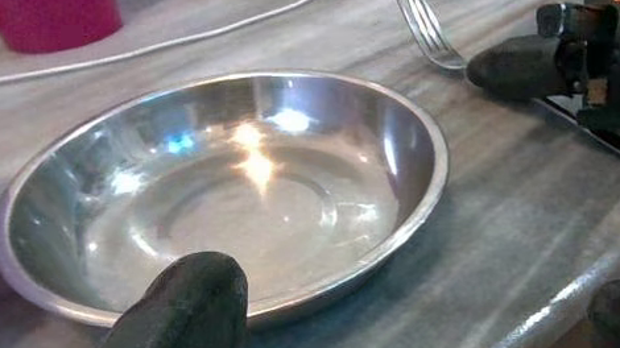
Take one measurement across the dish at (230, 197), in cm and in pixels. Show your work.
Physical span: about 15.1 cm
Endpoints: (6, 202), (442, 194)
Span in pixels = sqrt((442 - 6)^2 + (202 - 194)^2) = 436 px
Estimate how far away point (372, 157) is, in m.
0.24
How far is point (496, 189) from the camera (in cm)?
22.9
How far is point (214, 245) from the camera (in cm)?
20.9
